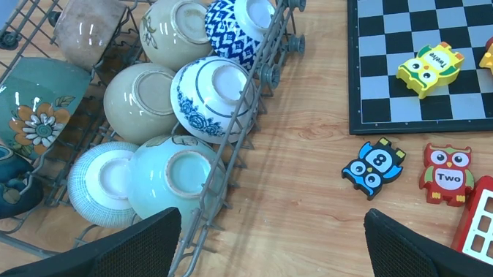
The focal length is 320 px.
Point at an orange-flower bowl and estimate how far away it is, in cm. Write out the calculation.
Position in the image: (31, 106)
Opposite edges: (5, 144), (62, 61)
Apparent size = sqrt((62 - 5)**2 + (144 - 61)**2) = 101 px
Actual size ~ 13.2 cm
Distance = focal length * actual size / apparent size = 320 * 13.2 / 101 = 41.8 cm
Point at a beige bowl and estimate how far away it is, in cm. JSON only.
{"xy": [141, 117], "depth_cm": 38.4}
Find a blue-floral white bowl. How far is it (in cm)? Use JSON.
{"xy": [210, 80], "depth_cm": 36.4}
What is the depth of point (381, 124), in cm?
38.9
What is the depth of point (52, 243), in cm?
43.8
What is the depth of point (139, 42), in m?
0.55
